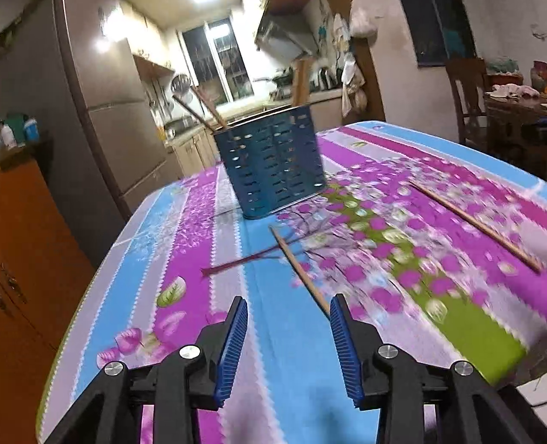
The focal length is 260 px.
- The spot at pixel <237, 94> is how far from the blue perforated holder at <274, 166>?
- 3558 millimetres.
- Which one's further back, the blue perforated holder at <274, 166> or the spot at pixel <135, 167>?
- The spot at pixel <135, 167>.
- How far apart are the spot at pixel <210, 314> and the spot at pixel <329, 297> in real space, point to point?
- 119 millimetres.
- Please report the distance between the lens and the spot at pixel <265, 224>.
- 376 millimetres.
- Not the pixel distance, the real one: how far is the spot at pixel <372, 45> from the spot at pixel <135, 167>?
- 1477 millimetres.
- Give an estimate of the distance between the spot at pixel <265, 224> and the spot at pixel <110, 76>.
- 1053 millimetres.
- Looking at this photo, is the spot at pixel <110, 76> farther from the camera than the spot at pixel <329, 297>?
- Yep.
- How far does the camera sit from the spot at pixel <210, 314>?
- 250 millimetres.
